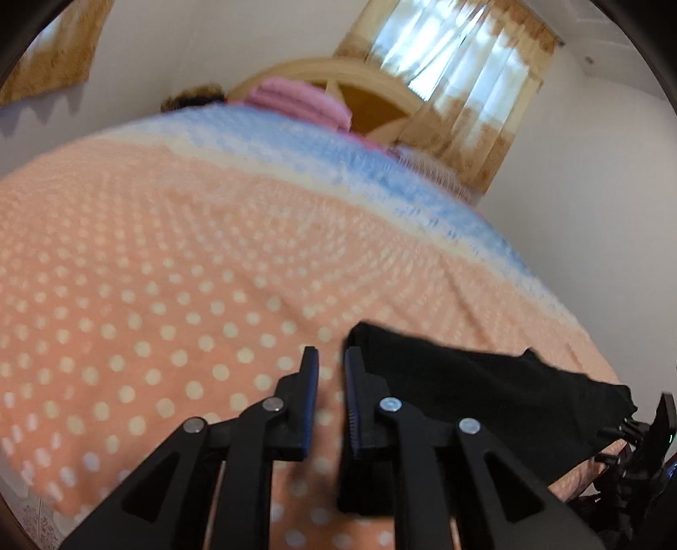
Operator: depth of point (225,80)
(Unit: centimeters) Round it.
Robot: The camera is 125 cm from point (225,80).
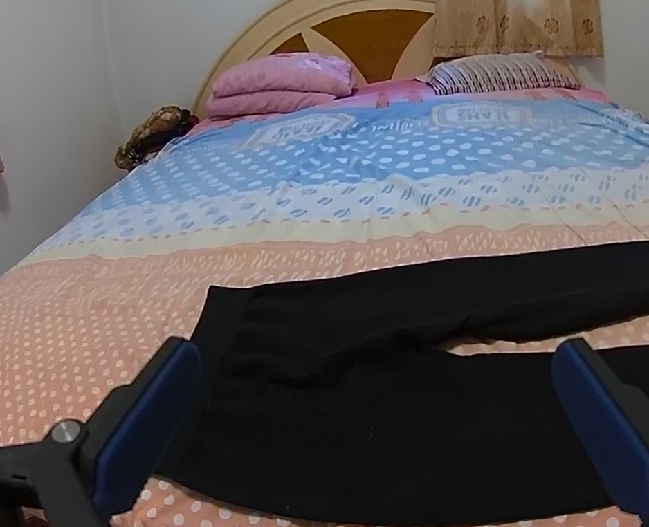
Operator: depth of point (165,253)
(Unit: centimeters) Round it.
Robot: The camera is 65 cm from point (165,253).
